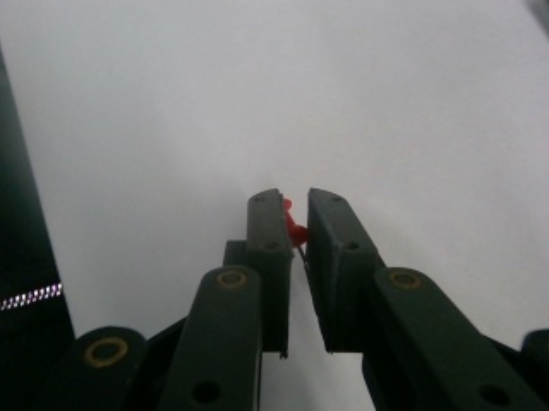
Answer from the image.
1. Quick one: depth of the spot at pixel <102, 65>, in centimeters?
14.2cm
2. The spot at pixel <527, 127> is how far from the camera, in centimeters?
13.6cm
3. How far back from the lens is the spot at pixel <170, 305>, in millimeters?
124mm
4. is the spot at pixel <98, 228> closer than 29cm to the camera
yes
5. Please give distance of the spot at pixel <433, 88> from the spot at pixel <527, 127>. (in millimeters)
36mm
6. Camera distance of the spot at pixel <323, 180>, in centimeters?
13.3cm
